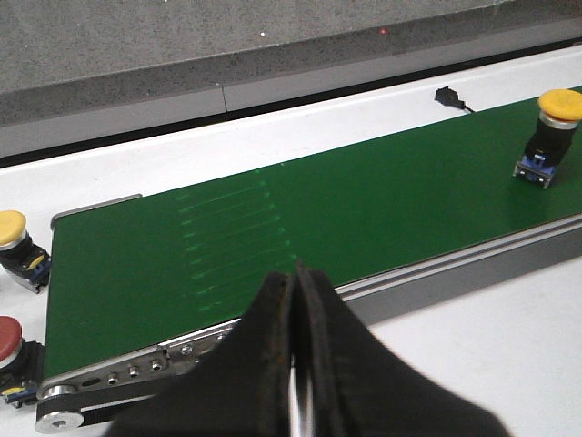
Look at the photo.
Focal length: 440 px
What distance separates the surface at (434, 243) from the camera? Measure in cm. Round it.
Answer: 35 cm
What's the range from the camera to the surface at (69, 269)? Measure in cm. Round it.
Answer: 35 cm
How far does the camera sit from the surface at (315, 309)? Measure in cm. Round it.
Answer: 9 cm
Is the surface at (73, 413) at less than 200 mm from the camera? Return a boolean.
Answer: False
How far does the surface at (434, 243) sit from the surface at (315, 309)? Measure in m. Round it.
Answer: 0.27 m
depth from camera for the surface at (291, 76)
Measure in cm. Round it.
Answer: 58 cm
